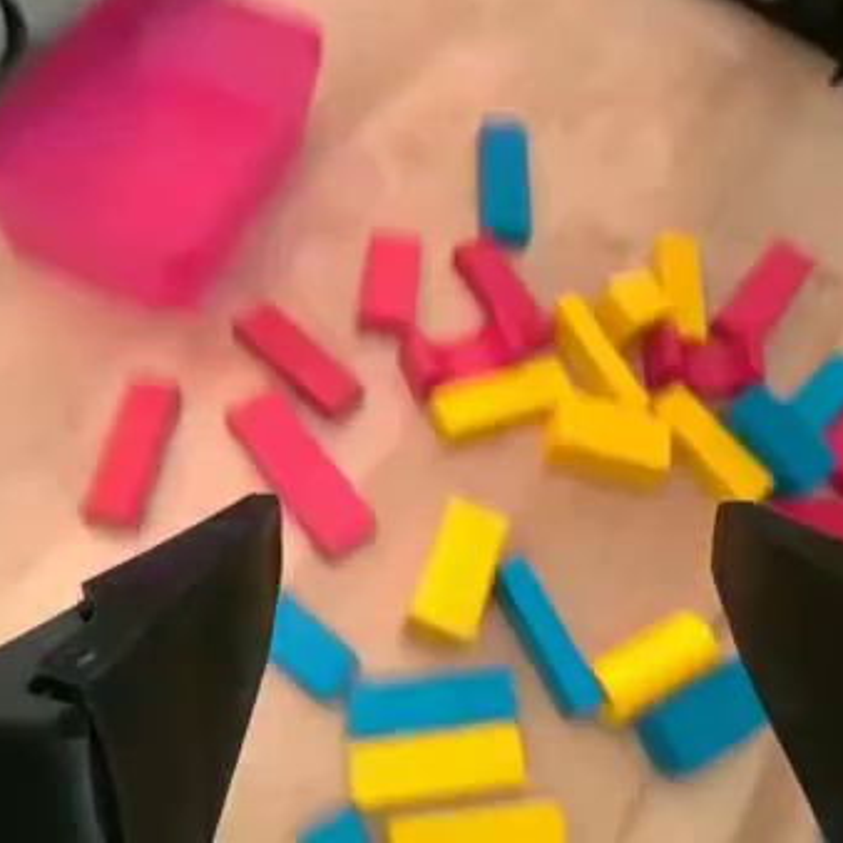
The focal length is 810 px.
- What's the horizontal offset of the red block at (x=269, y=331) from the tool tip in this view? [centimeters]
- Approximately 9.2 centimeters left.
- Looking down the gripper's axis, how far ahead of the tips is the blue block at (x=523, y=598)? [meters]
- Approx. 0.226 meters.
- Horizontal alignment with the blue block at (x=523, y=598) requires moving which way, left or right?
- Right.
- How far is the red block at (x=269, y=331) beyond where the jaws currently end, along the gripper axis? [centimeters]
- 31.6 centimeters more.
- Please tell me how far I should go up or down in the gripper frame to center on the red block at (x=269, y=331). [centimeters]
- It's 5.5 centimeters down.
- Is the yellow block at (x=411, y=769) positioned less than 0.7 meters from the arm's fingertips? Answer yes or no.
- Yes.
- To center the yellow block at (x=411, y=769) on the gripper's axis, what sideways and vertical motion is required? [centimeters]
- You'd move 1.5 centimeters left and 20.9 centimeters down.
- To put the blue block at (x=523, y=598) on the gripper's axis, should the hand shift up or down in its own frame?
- It's down in the gripper's frame.
